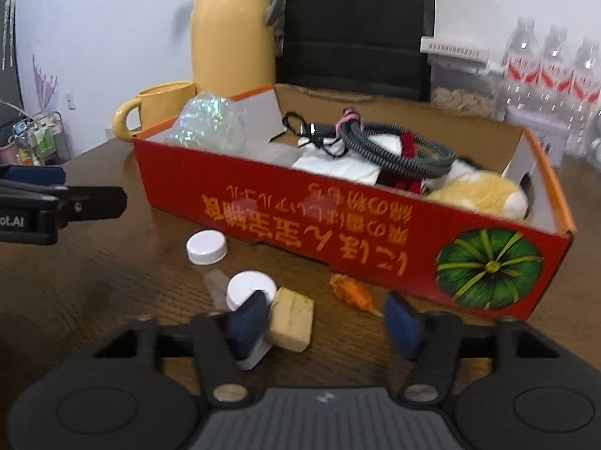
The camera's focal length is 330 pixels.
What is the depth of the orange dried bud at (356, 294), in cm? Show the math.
Actual size ≈ 3.2 cm
Endpoints: (329, 279), (375, 305)
Size in pixels = √((375 − 329)² + (305 − 279)²) = 53 px
Depth = focal length × actual size / size in pixels = 330 × 3.2 / 53 = 19.9 cm
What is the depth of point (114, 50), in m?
0.863
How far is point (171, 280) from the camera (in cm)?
20.0
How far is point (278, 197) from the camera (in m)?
0.196
